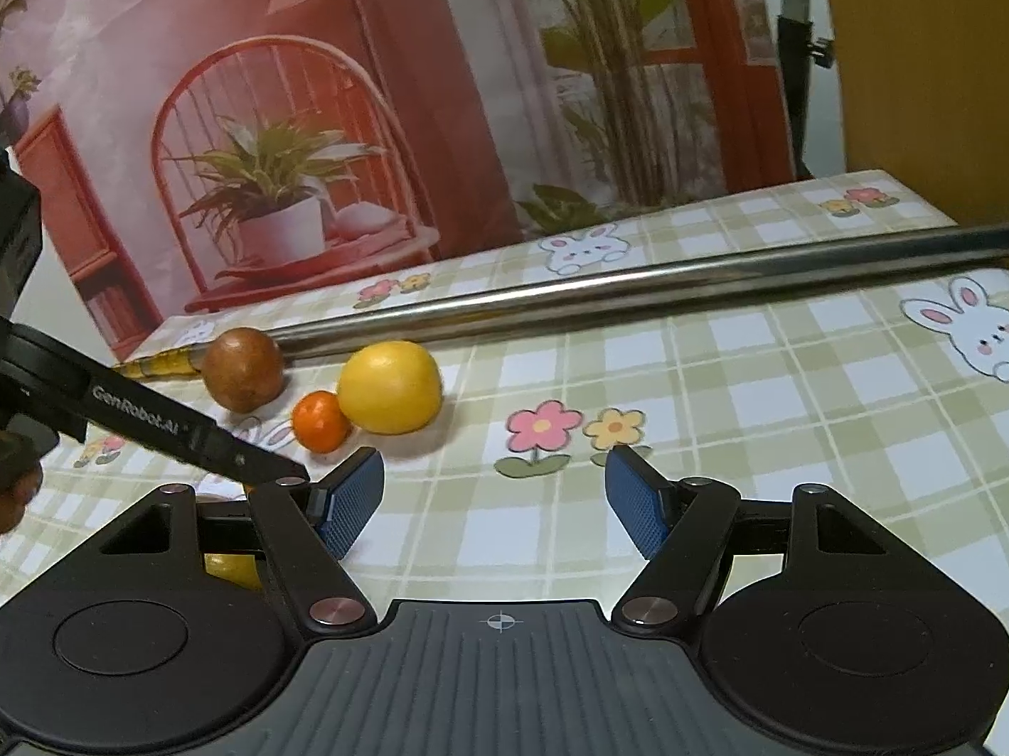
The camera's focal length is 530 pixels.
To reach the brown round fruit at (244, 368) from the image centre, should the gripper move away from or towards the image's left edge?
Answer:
towards
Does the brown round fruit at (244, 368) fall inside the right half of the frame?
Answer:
no
